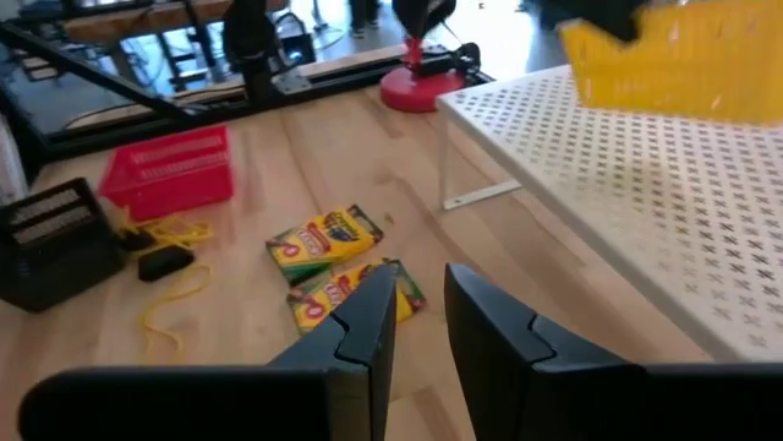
Prompt: Where's the yellow basket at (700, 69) relative to the claw, left or right?
Response: right

Prompt: How far forward, along the gripper's axis, is the yellow-and-green crayon box at (338, 234) from the tips of the jaws (metres)? Leave out the unit.
Response: 0.305

Prompt: Identify whether the yellow-and-green crayon box at (338, 234) is left or right of the gripper in the image.
Response: left

Prompt: How deep is the yellow basket relative to the fingertips, in the gripper's pointing direction (metres)? Leave out the unit.
Response: 0.119

